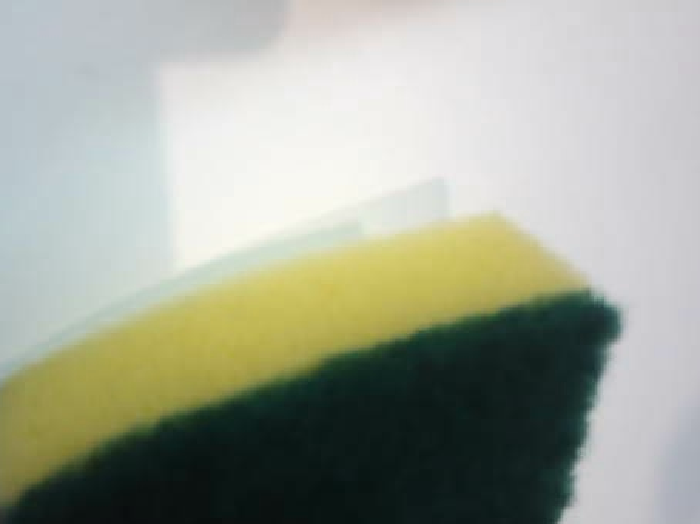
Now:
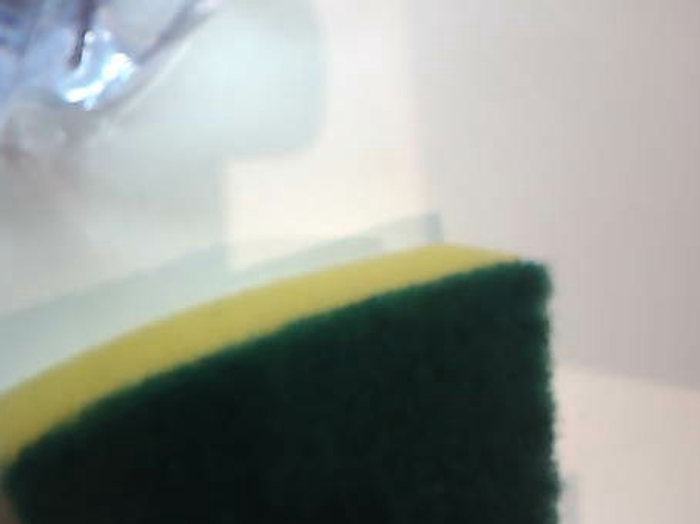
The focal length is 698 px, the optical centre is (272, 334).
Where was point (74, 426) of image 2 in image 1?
moved
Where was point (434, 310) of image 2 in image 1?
moved
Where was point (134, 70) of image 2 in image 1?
out of view
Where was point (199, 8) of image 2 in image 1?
out of view
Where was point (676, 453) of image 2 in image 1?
out of view
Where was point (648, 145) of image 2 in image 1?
out of view
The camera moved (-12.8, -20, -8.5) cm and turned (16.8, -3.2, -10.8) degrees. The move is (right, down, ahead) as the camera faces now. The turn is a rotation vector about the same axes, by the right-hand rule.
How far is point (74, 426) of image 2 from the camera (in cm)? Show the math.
Match in image 1: it moved, so can't triangulate
Estimated depth: about 7.2 cm
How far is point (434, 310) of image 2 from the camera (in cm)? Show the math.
Match in image 1: it moved, so can't triangulate
Estimated depth: about 8.4 cm
